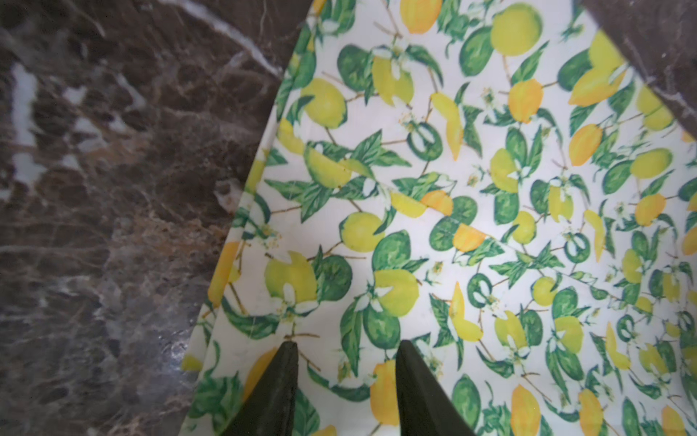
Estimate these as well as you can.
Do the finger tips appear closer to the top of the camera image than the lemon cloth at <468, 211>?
No.
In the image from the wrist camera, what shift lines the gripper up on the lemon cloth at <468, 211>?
Needs 7.0 cm right and 3.0 cm up to point at the lemon cloth at <468, 211>.
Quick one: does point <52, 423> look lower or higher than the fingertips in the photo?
In the photo, point <52, 423> appears lower than the fingertips.
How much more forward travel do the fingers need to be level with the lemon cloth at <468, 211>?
6.1 cm.
